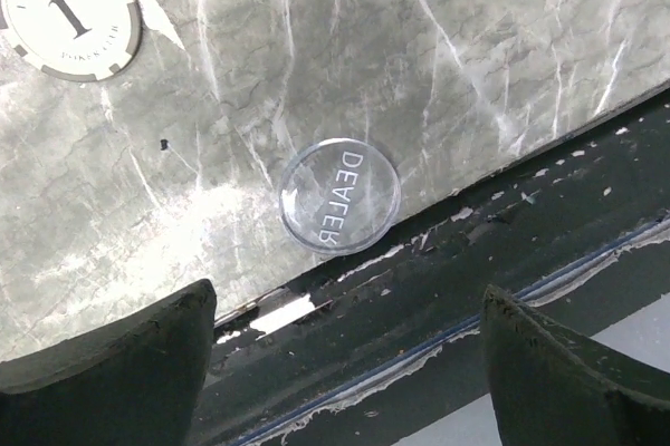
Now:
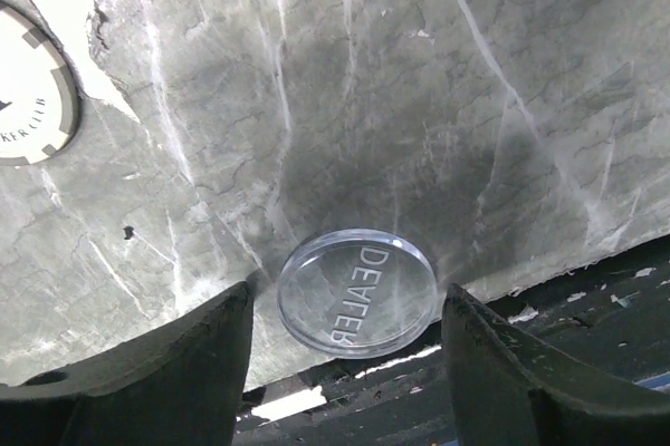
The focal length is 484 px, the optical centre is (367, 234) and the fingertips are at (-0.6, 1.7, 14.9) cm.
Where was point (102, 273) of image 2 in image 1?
[136, 185]
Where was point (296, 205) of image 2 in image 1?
[295, 119]
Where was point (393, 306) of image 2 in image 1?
[367, 205]
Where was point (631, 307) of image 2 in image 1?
[536, 203]
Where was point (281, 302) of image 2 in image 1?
[281, 205]
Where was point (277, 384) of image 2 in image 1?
[272, 294]
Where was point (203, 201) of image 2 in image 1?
[225, 115]
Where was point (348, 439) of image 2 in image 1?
[331, 350]
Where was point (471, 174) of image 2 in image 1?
[418, 93]
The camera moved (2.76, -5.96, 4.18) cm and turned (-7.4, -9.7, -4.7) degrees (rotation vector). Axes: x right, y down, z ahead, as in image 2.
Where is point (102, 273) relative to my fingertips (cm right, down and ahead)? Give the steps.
Same point in image 1: (136, 185)
Lens distortion: small
Without the rotation = (136, 185) rotated by (7.4, 9.7, 4.7) degrees = (233, 111)
Shift in y = 111 - 273 = -162 px
Pixels from centre = 111 - 234 = -123 px
Depth = (focal length × move down - pixels from centre × move ahead) / shift = (484 × (-5.96) - (-123) × 4.18) / (-162) = (-2884.64 - (-514.14)) / (-162) = -2370.5 / (-162) = 14.6 cm
Right of the camera = (x - centre x) × depth / focal length = (102 - 367) × 14.6 / 484 = -8.0 cm
Down from the camera = (y - centre y) × depth / focal length = (273 - 234) × 14.6 / 484 = 1.2 cm
Offset = (right, down, depth) - fingertips = (-8.0, 1.2, 14.6) - (-0.6, 1.7, 14.9) = (-7.4, -0.5, -0.3) cm
Between the fingers? no
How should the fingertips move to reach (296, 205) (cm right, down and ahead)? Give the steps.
Same point in image 1: (295, 119)
Lens distortion: small
Without the rotation = (295, 119) rotated by (7.4, 9.7, 4.7) degrees = (389, 49)
Shift in y = 49 - 205 = -156 px
Pixels from centre = 49 - 234 = -185 px
Depth = (focal length × move down - pixels from centre × move ahead) / shift = (484 × (-5.96) - (-185) × 4.18) / (-156) = (-2884.64 - (-773.3)) / (-156) = -2111.34 / (-156) = 13.5 cm
Right of the camera = (x - centre x) × depth / focal length = (296 - 367) × 13.5 / 484 = -2.0 cm
Down from the camera = (y - centre y) × depth / focal length = (205 - 234) × 13.5 / 484 = -0.8 cm
Offset = (right, down, depth) - fingertips = (-2.0, -0.8, 13.5) - (-0.6, 1.7, 14.9) = (-1.4, -2.5, -1.4) cm
Between the fingers? no
